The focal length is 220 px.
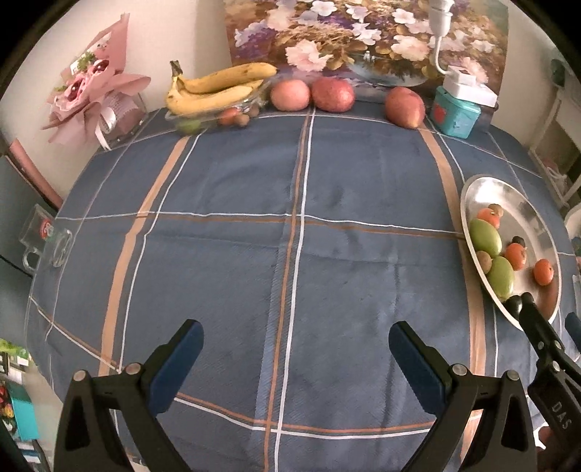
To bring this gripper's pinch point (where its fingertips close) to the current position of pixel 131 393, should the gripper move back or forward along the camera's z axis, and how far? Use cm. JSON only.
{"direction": "back", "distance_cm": 8.2}

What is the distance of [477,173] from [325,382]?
0.386 meters

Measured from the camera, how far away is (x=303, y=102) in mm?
329

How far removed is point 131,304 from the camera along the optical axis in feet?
0.698

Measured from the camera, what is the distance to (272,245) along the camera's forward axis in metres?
0.232

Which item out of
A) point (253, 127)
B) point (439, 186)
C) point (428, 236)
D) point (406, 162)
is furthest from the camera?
point (253, 127)

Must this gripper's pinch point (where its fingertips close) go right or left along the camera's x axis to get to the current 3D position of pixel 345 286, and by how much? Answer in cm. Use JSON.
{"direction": "right", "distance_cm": 5.0}

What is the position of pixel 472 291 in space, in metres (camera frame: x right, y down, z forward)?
(0.204, 0.041, 0.191)

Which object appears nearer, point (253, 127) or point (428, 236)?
point (428, 236)

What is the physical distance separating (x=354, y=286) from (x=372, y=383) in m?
0.094

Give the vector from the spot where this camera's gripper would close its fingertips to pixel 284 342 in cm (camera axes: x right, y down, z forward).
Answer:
(-0.8, 4.4, 5.9)

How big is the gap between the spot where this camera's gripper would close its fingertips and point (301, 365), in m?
0.080

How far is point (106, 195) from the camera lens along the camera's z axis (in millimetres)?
307

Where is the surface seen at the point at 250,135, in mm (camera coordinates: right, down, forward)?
(-71, -192, 320)

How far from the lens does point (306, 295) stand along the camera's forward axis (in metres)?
0.208

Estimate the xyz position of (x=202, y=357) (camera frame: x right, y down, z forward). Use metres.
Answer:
(-0.088, 0.099, 0.186)

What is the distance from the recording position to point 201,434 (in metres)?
0.150

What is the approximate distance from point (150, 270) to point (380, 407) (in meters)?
0.287

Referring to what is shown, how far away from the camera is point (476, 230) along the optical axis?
7.71 inches

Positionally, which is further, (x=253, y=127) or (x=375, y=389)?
(x=253, y=127)

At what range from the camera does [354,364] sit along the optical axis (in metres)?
0.176

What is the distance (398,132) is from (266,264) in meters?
0.309

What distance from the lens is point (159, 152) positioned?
338mm

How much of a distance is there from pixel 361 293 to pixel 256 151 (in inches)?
9.63

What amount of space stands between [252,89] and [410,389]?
18.71 inches

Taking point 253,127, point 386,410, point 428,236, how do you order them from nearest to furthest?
point 386,410 → point 428,236 → point 253,127

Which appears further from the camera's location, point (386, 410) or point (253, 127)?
point (253, 127)
